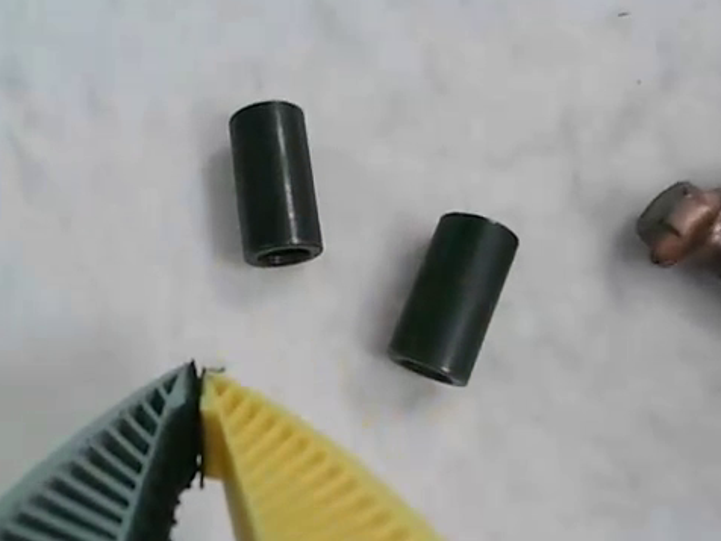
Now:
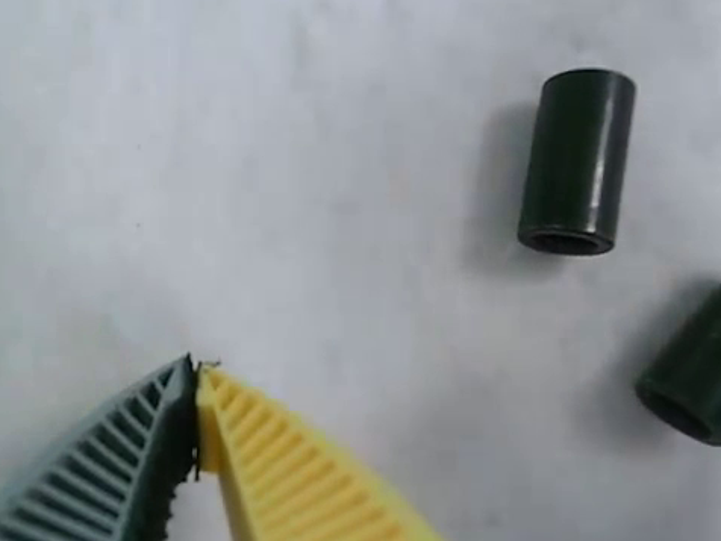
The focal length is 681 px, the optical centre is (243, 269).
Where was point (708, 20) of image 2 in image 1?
[364, 26]
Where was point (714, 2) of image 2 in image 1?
[365, 9]
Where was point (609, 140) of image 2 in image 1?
[289, 157]
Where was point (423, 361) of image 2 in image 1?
hidden
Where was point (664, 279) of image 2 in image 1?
[390, 256]
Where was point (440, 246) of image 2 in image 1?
[195, 289]
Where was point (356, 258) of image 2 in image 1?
[127, 324]
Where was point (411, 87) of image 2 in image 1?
[133, 160]
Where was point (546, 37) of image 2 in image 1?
[234, 83]
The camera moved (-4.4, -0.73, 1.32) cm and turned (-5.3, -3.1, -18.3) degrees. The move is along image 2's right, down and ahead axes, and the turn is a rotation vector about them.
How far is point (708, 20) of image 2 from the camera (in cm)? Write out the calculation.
Same point in image 1: (364, 26)
Lens distortion: small
Without the rotation = (364, 26) rotated by (5.3, 3.1, 18.3) degrees = (491, 9)
Parallax in x = 491 - 708 = -217 px
Pixels from centre = 491 - 243 = 248 px
Depth = (focal length × move right - pixels from centre × move ahead) / parallax = (681 × (-4.4) - 248 × 1.32) / (-217) = (-2996.4 - 327.36) / (-217) = -3323.76 / (-217) = 15.3 cm
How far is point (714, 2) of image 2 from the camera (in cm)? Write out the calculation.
Same point in image 1: (365, 9)
Lens distortion: small
Without the rotation = (365, 9) rotated by (5.3, 3.1, 18.3) degrees = (499, -8)
Parallax in x = 499 - 714 = -215 px
Pixels from centre = 499 - 243 = 256 px
Depth = (focal length × move right - pixels from centre × move ahead) / parallax = (681 × (-4.4) - 256 × 1.32) / (-215) = (-2996.4 - 337.92) / (-215) = -3334.32 / (-215) = 15.5 cm
